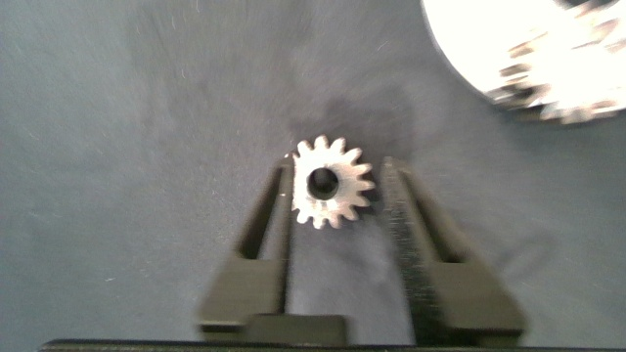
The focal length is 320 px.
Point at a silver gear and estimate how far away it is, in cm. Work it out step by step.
Location: (325, 156)
Edges: (333, 143), (333, 227)
Apparent size = 227 − 143 = 84 px
True size ≈ 3.9 cm
Depth = focal length × true size ÷ apparent size = 320 × 3.9 ÷ 84 = 14.9 cm
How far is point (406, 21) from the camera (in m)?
0.157
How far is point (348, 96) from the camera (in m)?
0.164
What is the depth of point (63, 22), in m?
0.169
